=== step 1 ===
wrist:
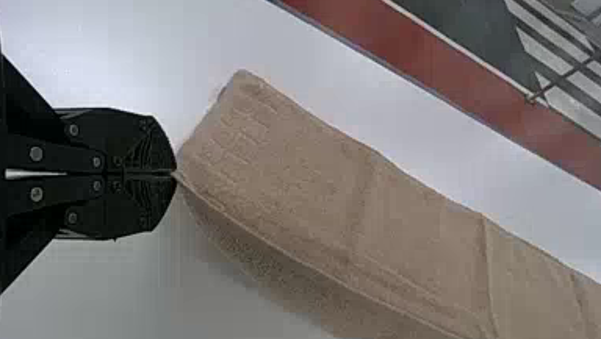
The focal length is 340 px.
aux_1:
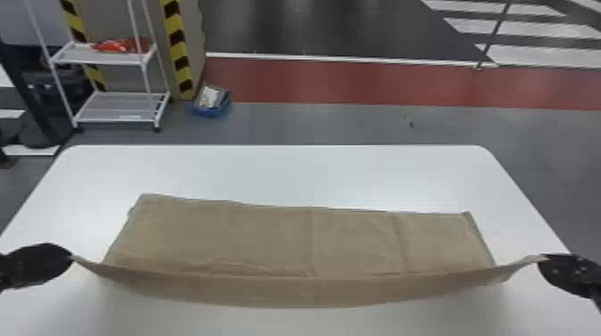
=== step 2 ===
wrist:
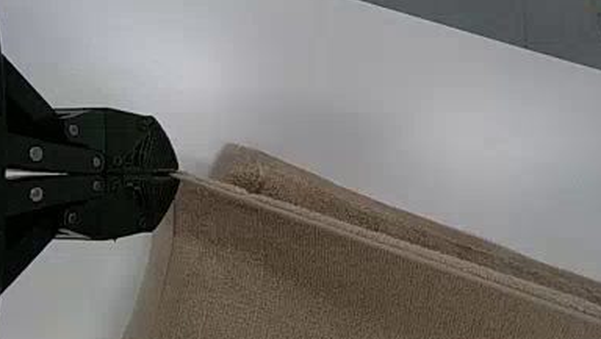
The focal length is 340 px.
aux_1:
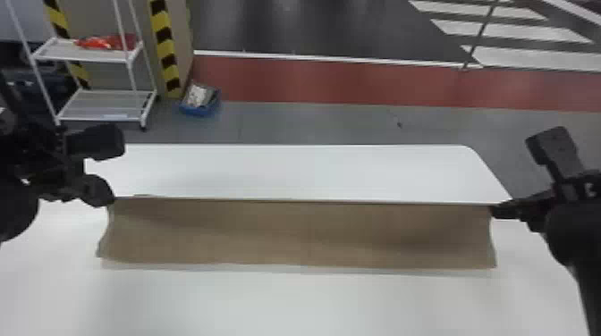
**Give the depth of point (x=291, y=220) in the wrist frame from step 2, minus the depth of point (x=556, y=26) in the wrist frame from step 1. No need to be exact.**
-505 centimetres.

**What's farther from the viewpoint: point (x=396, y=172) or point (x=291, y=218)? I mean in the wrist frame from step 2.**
Point (x=396, y=172).

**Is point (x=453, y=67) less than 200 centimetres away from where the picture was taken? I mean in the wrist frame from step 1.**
No.

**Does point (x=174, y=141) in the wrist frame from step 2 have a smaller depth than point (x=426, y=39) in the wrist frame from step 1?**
Yes.

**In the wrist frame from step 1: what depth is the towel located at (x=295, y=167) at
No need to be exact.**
About 39 centimetres.

